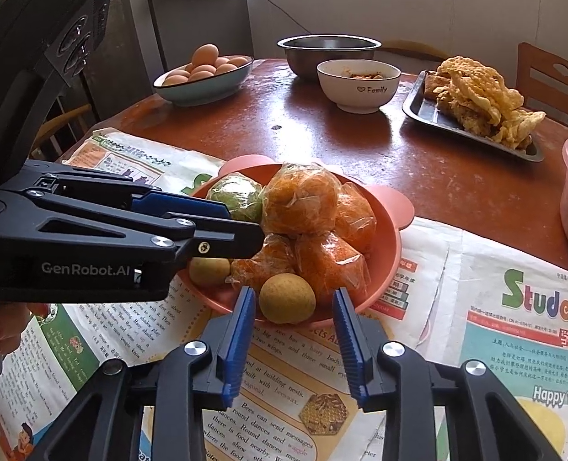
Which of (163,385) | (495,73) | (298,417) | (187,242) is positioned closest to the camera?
(163,385)

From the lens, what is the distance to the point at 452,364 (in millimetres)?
125

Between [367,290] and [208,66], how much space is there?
17.70 inches

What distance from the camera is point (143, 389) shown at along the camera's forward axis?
0.198ft

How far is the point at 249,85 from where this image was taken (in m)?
0.462

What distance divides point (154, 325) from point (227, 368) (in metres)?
0.117

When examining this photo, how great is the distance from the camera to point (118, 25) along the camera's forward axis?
1.895 ft

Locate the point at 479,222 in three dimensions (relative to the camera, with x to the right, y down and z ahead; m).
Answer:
(0.163, -0.006, 0.195)

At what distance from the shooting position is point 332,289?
0.133m

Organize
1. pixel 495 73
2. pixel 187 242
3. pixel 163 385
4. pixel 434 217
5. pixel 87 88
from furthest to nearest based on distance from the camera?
pixel 87 88, pixel 495 73, pixel 434 217, pixel 187 242, pixel 163 385

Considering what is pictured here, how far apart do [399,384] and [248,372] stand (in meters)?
0.100

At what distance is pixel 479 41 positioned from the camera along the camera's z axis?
696mm

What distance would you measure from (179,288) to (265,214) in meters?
0.085

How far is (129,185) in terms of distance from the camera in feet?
0.453

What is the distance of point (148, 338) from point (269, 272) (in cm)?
9.3

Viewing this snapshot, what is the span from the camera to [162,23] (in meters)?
0.635

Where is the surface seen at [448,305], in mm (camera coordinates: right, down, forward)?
(103, 48, 150)

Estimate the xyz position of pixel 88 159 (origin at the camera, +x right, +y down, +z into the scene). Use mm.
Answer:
(-299, -107, 341)

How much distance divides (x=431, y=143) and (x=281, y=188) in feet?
0.765

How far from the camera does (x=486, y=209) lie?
0.666 ft

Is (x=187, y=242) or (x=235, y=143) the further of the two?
(x=235, y=143)

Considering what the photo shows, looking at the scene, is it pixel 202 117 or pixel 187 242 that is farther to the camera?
pixel 202 117
